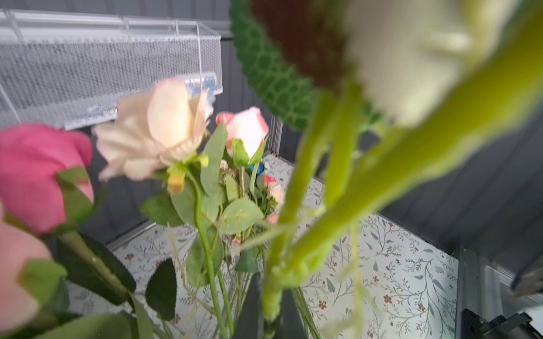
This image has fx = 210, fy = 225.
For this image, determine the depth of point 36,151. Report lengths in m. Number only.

0.106

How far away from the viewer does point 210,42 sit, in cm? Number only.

41.4

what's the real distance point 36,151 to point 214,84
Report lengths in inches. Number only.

15.8

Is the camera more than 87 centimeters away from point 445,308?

no

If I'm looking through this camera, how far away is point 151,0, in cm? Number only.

40.8

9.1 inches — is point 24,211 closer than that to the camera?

yes

